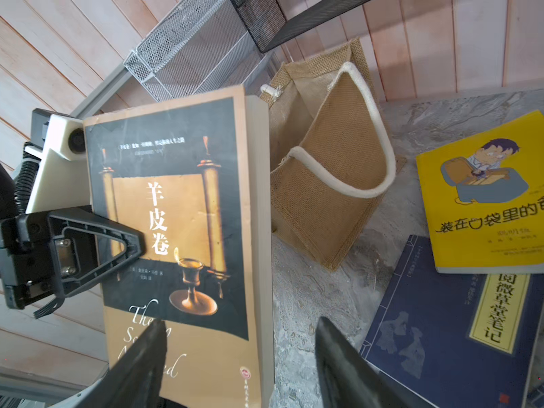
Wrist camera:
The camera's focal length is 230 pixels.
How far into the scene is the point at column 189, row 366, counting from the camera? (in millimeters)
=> 160
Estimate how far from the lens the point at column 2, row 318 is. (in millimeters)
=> 411
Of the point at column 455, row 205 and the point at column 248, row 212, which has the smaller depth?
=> point at column 248, row 212
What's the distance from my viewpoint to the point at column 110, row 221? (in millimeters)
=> 157
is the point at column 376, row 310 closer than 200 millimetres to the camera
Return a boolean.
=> false
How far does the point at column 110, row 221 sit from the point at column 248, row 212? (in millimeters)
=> 108
